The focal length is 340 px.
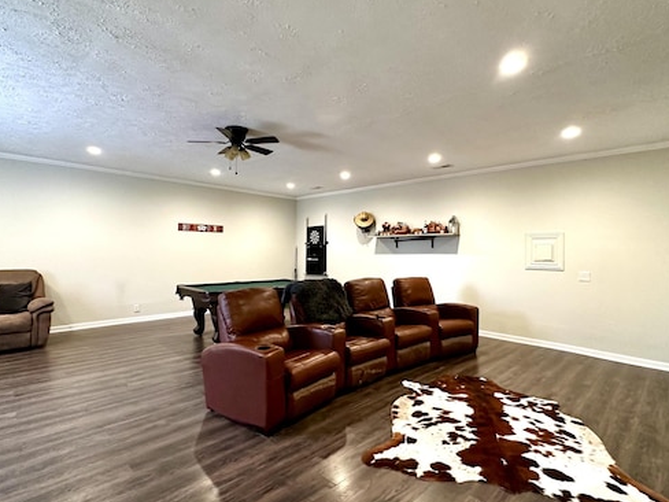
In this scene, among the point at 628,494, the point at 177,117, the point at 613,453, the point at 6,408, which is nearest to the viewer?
the point at 628,494

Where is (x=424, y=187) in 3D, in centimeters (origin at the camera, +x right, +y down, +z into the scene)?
(175, -125, 666)

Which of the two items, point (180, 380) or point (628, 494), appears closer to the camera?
point (628, 494)

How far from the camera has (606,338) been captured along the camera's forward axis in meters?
4.63

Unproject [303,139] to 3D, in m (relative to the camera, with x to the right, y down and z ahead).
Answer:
(-0.40, -1.47, 4.46)

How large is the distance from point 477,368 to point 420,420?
1718 millimetres

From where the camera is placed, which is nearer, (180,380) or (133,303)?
(180,380)

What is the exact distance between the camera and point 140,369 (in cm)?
401

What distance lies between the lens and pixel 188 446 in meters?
2.46

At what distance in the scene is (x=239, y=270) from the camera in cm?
815

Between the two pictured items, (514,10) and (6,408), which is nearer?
(514,10)

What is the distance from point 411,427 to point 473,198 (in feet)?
14.4

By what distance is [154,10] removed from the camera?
207cm

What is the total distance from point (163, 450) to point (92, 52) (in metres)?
2.95

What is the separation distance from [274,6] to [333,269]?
649cm

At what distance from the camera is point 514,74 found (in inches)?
108

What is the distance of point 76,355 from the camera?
4486 mm

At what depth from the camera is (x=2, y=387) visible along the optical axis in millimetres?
3450

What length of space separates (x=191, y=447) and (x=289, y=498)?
921 millimetres

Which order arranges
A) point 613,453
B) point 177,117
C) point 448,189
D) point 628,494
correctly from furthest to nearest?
point 448,189
point 177,117
point 613,453
point 628,494

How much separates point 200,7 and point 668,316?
5833mm

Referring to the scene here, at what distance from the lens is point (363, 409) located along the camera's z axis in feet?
10.1

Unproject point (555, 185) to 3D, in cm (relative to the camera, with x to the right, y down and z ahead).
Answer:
(331, -98, 510)
